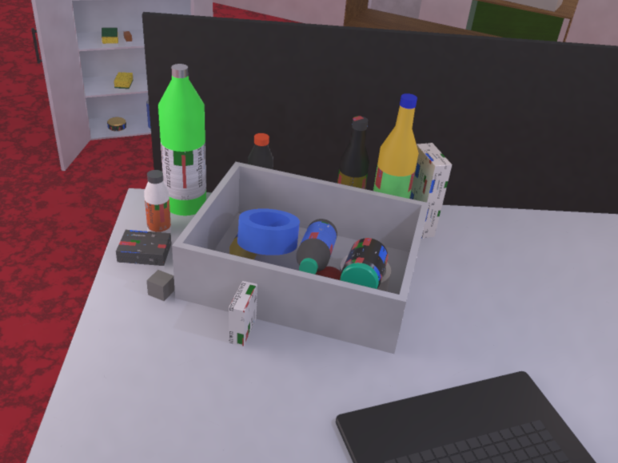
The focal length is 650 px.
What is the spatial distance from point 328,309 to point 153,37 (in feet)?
2.865

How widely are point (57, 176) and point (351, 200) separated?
180.7cm

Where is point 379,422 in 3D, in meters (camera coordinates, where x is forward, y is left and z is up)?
(0.959, -0.105, -0.285)

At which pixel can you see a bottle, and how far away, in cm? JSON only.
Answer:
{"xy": [157, 203], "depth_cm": 124.6}

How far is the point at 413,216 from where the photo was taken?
1.266 metres

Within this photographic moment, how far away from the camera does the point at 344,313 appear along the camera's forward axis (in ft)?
3.501

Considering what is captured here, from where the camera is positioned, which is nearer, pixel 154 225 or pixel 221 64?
pixel 154 225

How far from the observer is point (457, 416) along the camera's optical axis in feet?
3.213

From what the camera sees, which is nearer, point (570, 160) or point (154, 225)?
point (154, 225)

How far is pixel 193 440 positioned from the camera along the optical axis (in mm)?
925

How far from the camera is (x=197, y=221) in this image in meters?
1.147

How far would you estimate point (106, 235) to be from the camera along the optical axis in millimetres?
2399

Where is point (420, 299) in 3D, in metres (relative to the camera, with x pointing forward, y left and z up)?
(1.205, -0.210, -0.128)

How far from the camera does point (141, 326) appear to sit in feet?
3.594

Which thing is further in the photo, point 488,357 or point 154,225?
point 154,225

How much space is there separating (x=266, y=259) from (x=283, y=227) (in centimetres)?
13.4

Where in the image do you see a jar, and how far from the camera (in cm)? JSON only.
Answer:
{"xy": [365, 263], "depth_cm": 106.7}

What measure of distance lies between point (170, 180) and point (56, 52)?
1.504 metres

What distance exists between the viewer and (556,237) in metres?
1.404

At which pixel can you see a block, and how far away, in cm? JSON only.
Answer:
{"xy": [161, 285], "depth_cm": 113.2}

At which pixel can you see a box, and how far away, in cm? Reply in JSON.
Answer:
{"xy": [242, 313], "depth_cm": 103.3}
